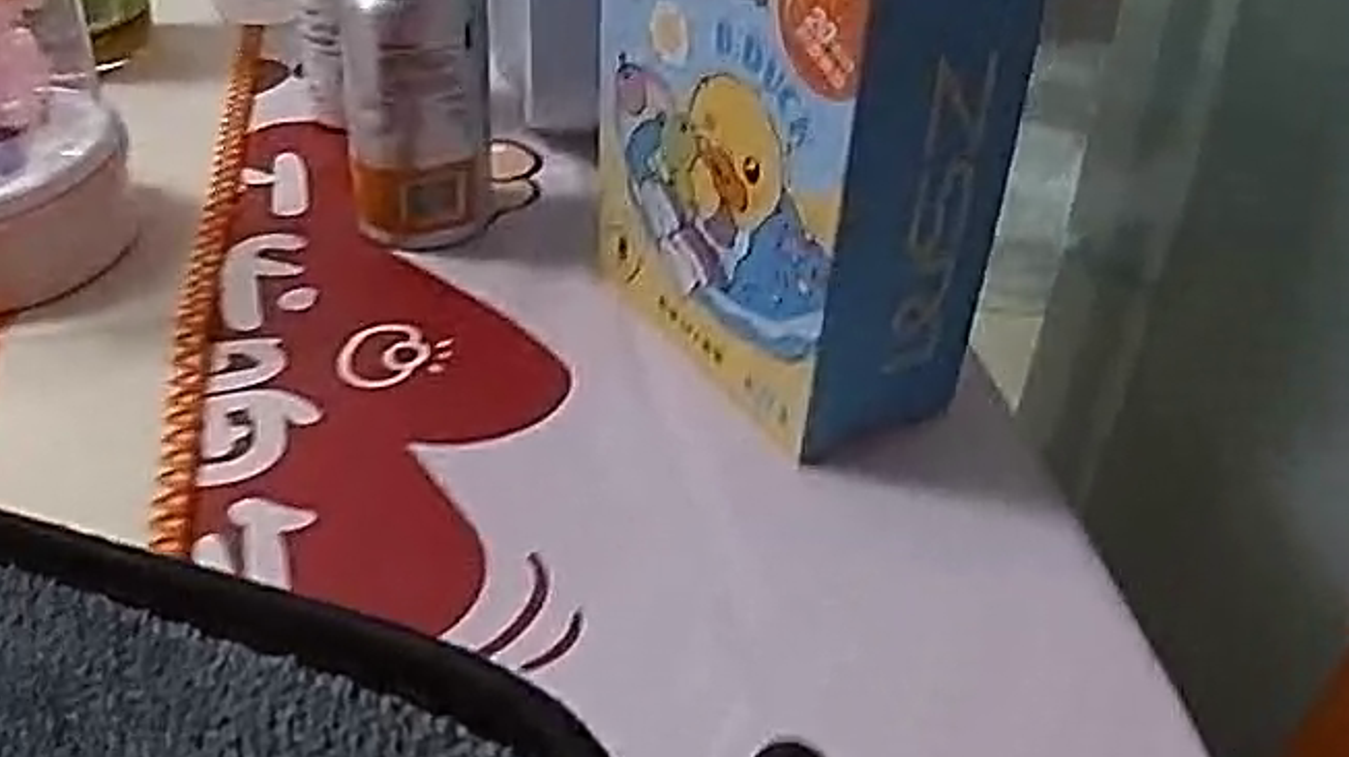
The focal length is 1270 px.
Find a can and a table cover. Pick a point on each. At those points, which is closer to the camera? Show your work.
Can: pixel (418, 79), depth: about 42.3 cm
Table cover: pixel (925, 596), depth: about 34.2 cm
Depths: 34.2 < 42.3
Answer: table cover
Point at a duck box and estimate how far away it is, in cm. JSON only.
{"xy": [812, 141], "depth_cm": 32.0}
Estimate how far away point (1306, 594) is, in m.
0.397
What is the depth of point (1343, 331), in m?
0.416
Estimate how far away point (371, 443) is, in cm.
38.4
